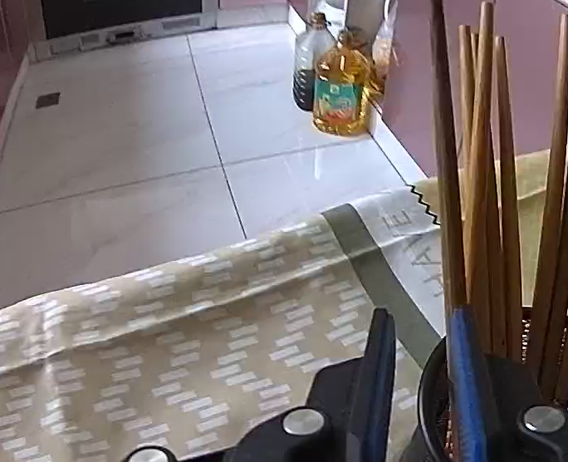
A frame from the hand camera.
How far do you reckon pixel <57, 346> is from pixel <239, 99>? Use a full sentence. The actual distance between pixel <57, 346> and pixel <239, 99> is close to 166 centimeters.
Where along the depth axis is pixel <31, 443>, counting from the camera? Use a full sentence. In camera coordinates, pixel <31, 443> has a depth of 23 centimeters.
Need the closer of pixel <57, 346> and pixel <127, 104> to the camera. Use a full sentence. For pixel <57, 346> versus pixel <127, 104>, closer to the camera is pixel <57, 346>.
If I drew a straight line from pixel <66, 56> to pixel <112, 27>, how long would it be? Use a full sentence. The distance separating pixel <66, 56> and pixel <112, 27> is roughly 26 centimeters.
